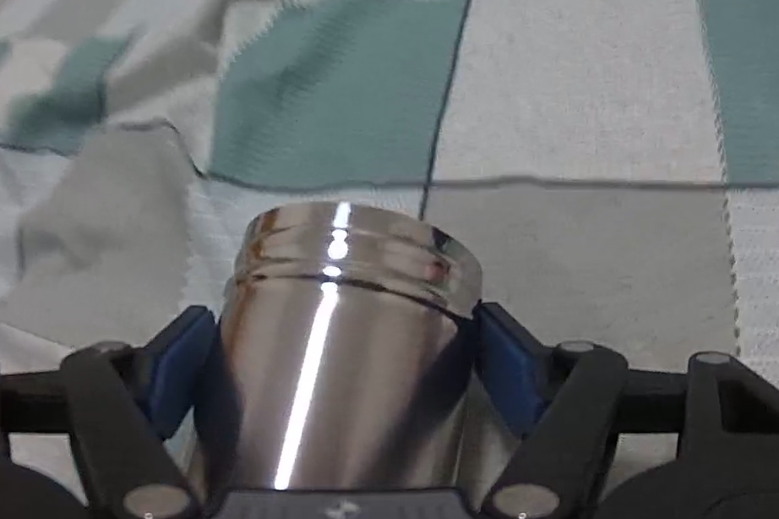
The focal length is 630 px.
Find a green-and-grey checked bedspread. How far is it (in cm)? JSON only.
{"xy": [580, 101], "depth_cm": 21.0}
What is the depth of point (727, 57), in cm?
19.6
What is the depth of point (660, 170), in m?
0.18
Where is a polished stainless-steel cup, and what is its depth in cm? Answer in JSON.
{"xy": [343, 354], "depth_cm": 10.9}
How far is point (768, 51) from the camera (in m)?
0.19
